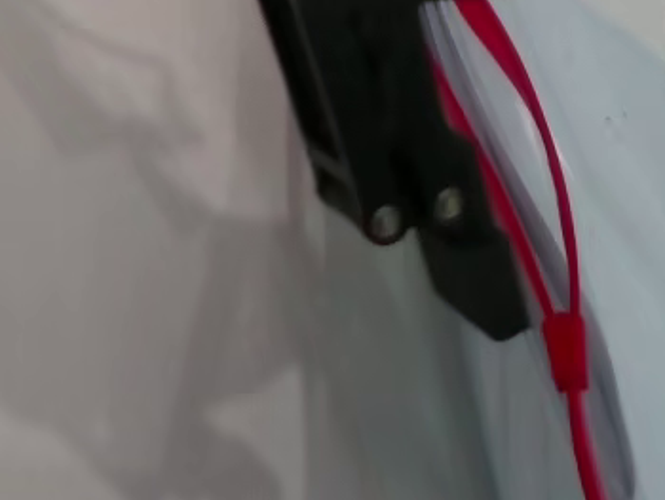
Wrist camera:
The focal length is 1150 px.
[request] Range to the spot at pixel (x=225, y=154)? Roughly is fine.
[reply] Approximately 0.26 metres.
[request] Range to the spot at pixel (x=118, y=10)? Roughly is fine.
[reply] Approximately 0.26 metres.
[request] Range to the spot at pixel (x=344, y=246)? Roughly is fine.
[reply] Approximately 0.27 metres.
[request] Range to the spot at pixel (x=71, y=120)? Roughly is fine.
[reply] Approximately 0.24 metres.
[request] Range to the spot at pixel (x=116, y=474)? Roughly is fine.
[reply] Approximately 0.22 metres.
[request] Range to the spot at pixel (x=120, y=485)? Roughly is fine.
[reply] Approximately 0.22 metres.
